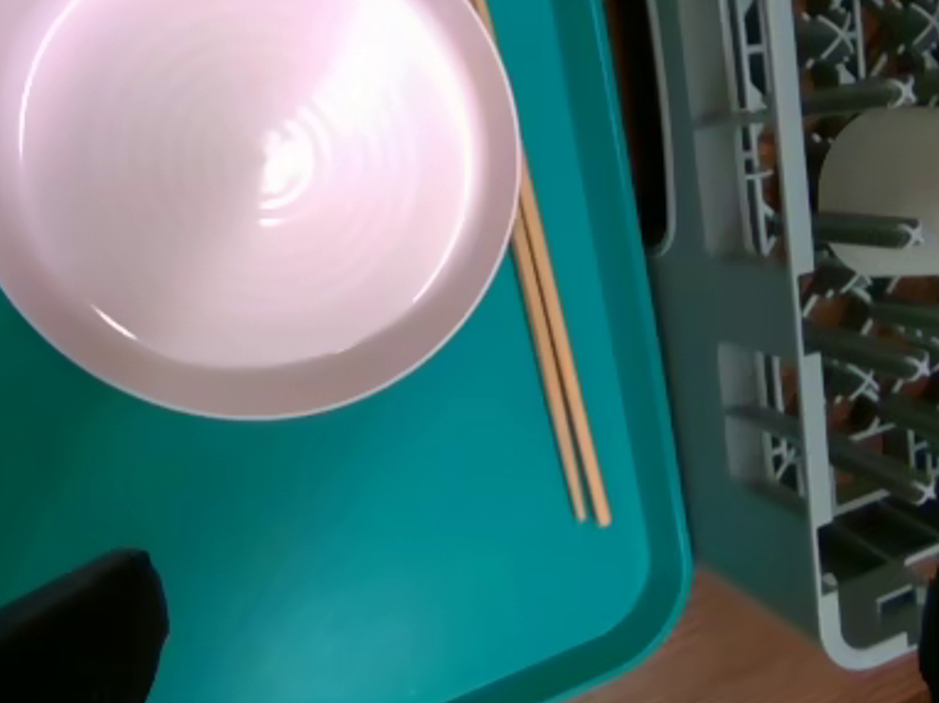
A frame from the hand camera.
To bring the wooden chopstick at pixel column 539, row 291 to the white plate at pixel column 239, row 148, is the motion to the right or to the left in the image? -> left
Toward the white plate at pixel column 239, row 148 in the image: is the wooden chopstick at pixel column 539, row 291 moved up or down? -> up
